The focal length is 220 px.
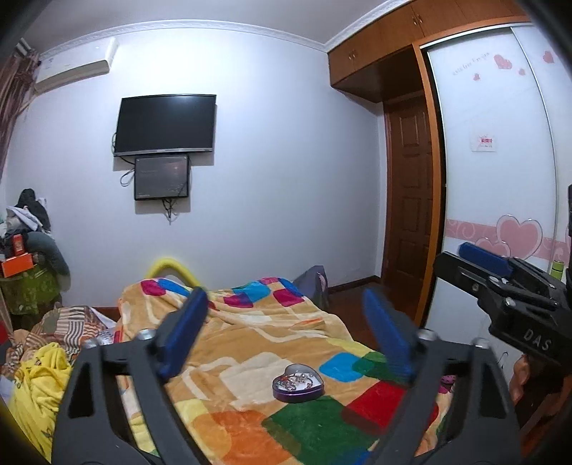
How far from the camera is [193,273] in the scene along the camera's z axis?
4.968 feet

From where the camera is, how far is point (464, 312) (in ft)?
2.907

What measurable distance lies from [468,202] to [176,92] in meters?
2.030

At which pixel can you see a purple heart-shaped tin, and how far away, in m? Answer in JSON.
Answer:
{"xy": [297, 383], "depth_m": 0.373}

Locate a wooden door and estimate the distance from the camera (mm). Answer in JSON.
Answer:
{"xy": [410, 200], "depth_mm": 1867}

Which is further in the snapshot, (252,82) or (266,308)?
(252,82)

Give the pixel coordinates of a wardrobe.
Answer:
(501, 142)

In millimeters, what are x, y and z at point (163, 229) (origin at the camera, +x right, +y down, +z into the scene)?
(-863, -7, 1380)

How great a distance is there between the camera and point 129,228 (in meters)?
1.262

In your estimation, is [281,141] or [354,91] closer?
[281,141]

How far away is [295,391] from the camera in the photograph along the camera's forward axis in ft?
1.094

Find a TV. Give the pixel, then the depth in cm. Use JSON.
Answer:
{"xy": [164, 124], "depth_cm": 119.9}

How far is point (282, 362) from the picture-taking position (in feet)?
1.525

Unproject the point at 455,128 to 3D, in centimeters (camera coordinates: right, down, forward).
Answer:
(96.7, -58.3, 87.4)

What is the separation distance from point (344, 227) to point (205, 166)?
136.0 centimetres

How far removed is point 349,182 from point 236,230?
1144mm

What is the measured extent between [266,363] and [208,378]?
0.476 ft

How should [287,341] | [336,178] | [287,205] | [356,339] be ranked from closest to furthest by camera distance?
[287,341], [356,339], [287,205], [336,178]

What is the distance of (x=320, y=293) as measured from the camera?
1.640m

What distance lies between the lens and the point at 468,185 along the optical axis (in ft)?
2.869

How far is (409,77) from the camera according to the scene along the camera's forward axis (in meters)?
1.318
